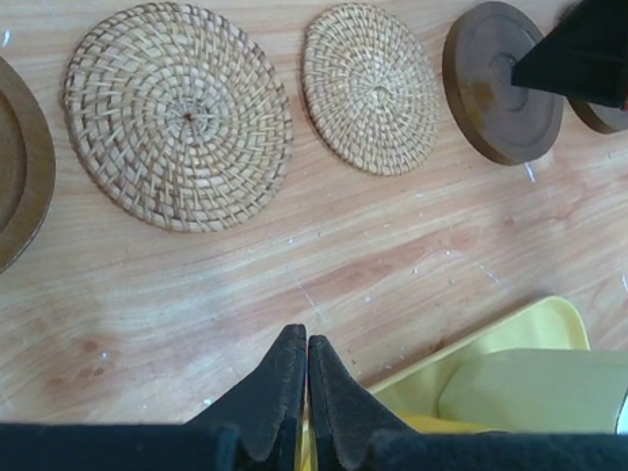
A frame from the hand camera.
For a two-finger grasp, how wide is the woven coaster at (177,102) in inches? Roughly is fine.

4 inches wide.

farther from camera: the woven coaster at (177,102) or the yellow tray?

The yellow tray lies farther out.

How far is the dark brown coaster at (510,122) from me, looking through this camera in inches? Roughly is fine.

Depth: 14 inches.

